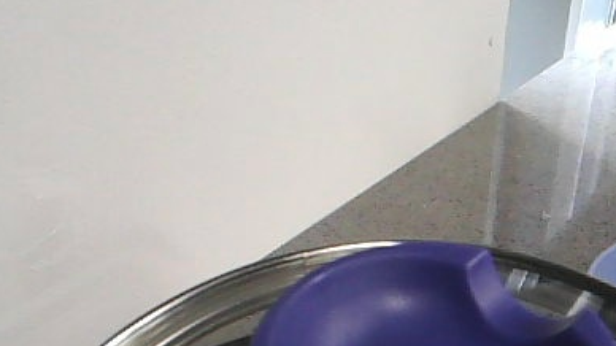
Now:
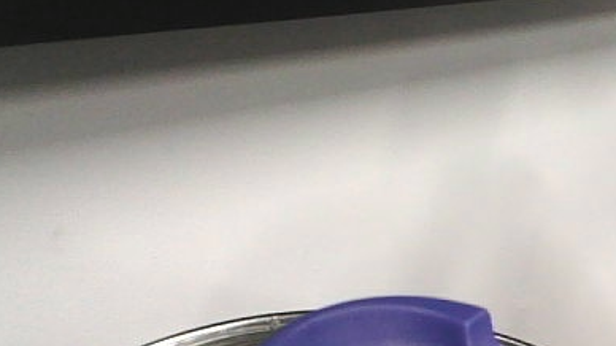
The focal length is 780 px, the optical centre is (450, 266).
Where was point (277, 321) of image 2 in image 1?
moved
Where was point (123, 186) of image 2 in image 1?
out of view
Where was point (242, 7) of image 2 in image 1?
out of view
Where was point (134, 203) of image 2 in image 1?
out of view
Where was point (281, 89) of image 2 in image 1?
out of view
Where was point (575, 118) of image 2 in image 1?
out of view
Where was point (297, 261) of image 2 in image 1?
out of view
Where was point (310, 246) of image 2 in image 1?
out of view
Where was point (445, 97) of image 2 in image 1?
out of view
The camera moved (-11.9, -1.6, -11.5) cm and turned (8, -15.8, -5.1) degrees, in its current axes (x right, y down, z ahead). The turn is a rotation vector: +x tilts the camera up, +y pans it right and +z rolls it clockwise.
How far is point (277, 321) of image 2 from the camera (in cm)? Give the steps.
Same point in image 1: it moved, so can't triangulate
Depth by eye ≈ 17.2 cm
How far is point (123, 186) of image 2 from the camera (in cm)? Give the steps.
Same point in image 1: out of view, so can't triangulate
Depth by eye ≈ 28.4 cm
